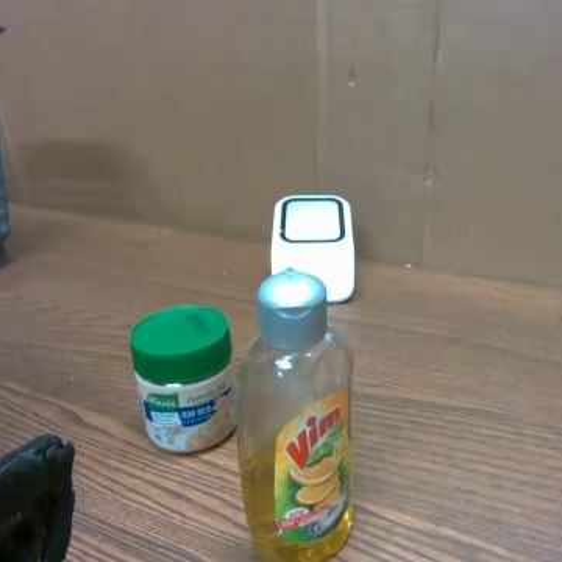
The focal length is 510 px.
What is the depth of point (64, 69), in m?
0.779
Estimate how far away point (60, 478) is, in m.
0.091
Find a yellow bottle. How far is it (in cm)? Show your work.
Position in the image: (294, 377)
Opposite edges: (238, 416), (350, 416)
Apparent size = 350 - 238 = 112 px
True size ≈ 5.4 cm
Depth = focal length × true size / apparent size = 510 × 5.4 / 112 = 24.6 cm
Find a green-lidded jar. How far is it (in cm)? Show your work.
Position in the image: (180, 337)
Opposite edges: (176, 308), (196, 450)
Apparent size = √((196 - 176)² + (450 - 308)²) = 143 px
True size ≈ 9.9 cm
Depth = focal length × true size / apparent size = 510 × 9.9 / 143 = 35.3 cm
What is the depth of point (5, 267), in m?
0.650
